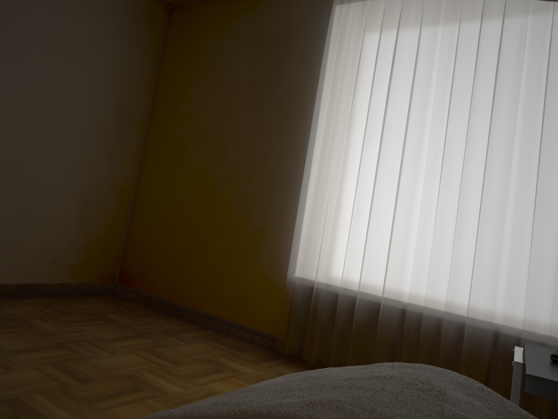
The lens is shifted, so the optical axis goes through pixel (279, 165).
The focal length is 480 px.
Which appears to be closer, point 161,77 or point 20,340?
point 20,340

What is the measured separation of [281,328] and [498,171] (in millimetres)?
1504

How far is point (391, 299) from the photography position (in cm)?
248

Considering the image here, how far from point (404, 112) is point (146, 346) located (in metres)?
1.92

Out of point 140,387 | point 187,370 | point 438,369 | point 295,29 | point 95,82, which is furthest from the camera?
point 95,82

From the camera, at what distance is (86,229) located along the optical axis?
3.67m

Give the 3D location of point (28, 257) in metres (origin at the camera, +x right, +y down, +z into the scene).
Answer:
(-1.73, 0.63, 3.32)

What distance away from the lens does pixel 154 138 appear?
13.0 ft

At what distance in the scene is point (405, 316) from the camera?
247cm

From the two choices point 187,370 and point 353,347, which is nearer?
point 187,370

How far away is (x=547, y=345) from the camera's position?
82.0 inches

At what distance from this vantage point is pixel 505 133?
91.7 inches

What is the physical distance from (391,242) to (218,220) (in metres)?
1.34

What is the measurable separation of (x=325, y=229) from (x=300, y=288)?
369mm

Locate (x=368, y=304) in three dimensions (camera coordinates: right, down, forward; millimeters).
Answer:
(476, 737, 2573)

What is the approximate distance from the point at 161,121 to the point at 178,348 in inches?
75.7

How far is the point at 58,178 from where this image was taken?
11.4 feet

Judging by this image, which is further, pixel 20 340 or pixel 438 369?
pixel 20 340

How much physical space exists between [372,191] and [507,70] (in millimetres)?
921

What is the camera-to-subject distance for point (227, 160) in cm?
346

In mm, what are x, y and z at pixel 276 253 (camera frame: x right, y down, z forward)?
(-16, 560, 3070)

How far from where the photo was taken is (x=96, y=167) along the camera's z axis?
3701 mm

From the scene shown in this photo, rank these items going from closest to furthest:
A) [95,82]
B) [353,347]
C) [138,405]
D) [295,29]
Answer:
[138,405], [353,347], [295,29], [95,82]
